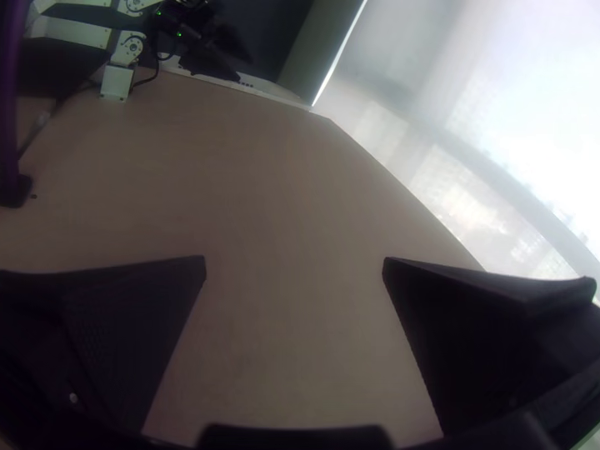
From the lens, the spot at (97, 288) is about 0.047 metres away.
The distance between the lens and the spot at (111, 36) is 0.325 metres.
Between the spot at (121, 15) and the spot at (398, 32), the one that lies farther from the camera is the spot at (398, 32).
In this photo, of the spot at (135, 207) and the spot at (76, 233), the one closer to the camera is the spot at (76, 233).
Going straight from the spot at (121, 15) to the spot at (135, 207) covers 0.359 metres.
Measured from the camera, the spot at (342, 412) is 0.177 metres away.
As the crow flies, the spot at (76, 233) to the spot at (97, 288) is 0.202 metres.
